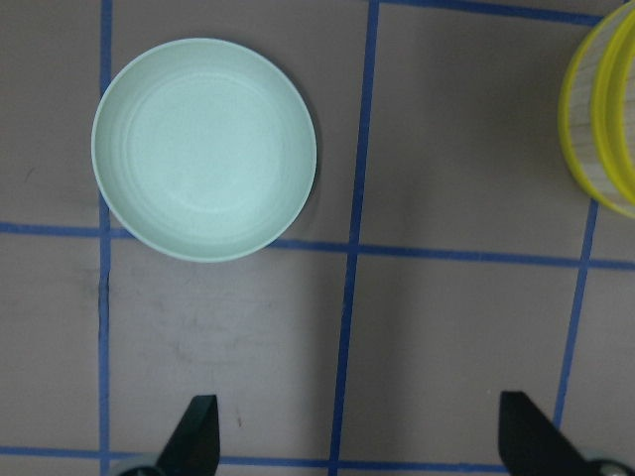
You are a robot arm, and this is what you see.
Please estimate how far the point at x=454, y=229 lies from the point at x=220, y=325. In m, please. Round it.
0.26 m.
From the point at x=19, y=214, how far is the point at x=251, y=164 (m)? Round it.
0.23 m.
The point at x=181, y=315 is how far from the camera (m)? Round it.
0.46 m.
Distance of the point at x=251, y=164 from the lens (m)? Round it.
0.44 m.
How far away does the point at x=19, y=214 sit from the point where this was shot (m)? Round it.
0.44 m.
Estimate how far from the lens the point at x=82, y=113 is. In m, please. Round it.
0.43 m.
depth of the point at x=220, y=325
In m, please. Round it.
0.47 m.
